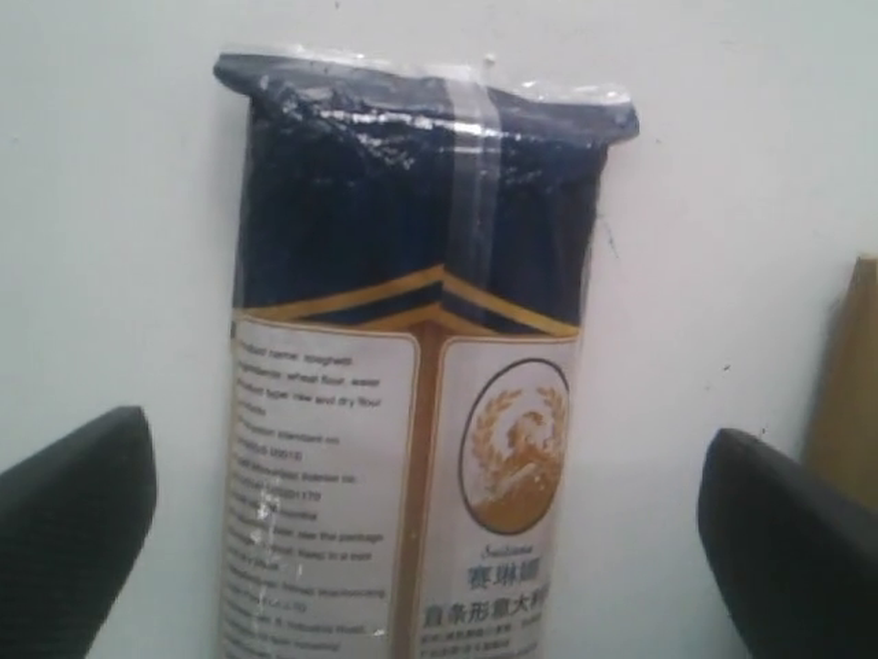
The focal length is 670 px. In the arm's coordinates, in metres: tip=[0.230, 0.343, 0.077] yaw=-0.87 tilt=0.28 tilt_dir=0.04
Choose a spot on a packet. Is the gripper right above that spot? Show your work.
Packet: at (412, 343)
Where the gripper would land: (410, 427)
Error right in the image ≈ 0.001 m
Error up in the image ≈ 0.019 m
Image right, in the arm's axes = (cos(yaw), sin(yaw)) = (cos(-0.87), sin(-0.87)) = (0.645, -0.764)
Image up, in the arm's axes = (-sin(yaw), cos(yaw)) = (0.764, 0.645)
Move = error right * image right + error up * image up = 0.001 * (0.645, -0.764) + 0.019 * (0.764, 0.645) = (0.015, 0.011) m
Goal = tip + move = (0.230, 0.343) + (0.015, 0.011) = (0.245, 0.354) m
Distance to move = sqrt(0.015^2 + 0.011^2) = 0.019 m
Lined up (within 0.02 m)? 0.019 < 0.02, so yes
